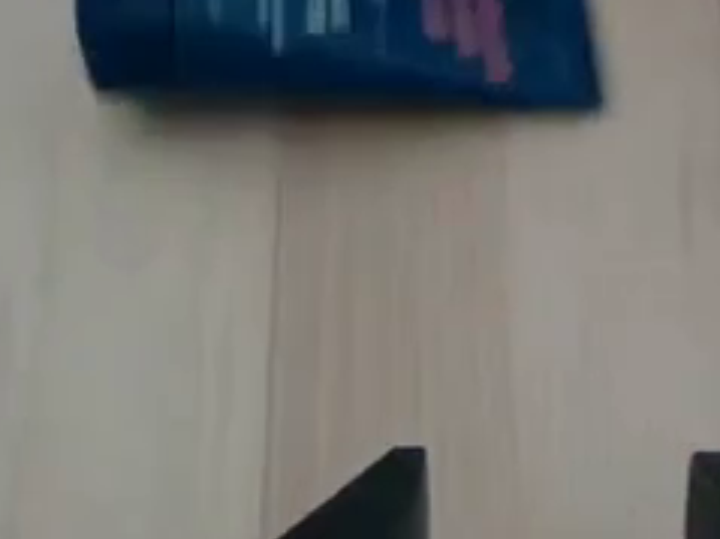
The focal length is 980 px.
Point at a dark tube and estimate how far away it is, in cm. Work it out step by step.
Location: (338, 25)
Endpoints: (80, 46), (588, 21)
Size in pixels = √((588 − 80)² + (46 − 21)²) = 509 px
Real size ≈ 10.2 cm
Depth = focal length × real size / size in pixels = 980 × 10.2 / 509 = 19.6 cm
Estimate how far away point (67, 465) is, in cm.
18.3
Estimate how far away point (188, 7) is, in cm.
18.7
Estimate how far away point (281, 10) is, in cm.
18.9
